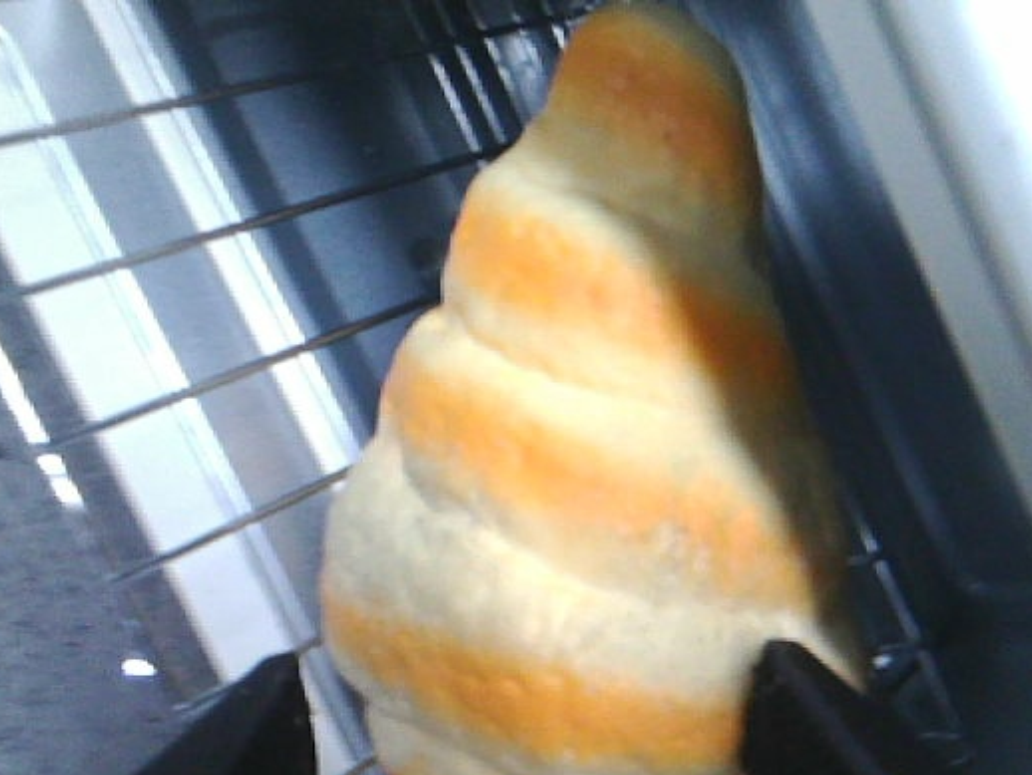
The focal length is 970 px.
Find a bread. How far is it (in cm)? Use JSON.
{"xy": [582, 516], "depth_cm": 11.2}
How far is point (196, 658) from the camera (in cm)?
22.5
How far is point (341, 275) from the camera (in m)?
0.220
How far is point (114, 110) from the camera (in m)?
0.199
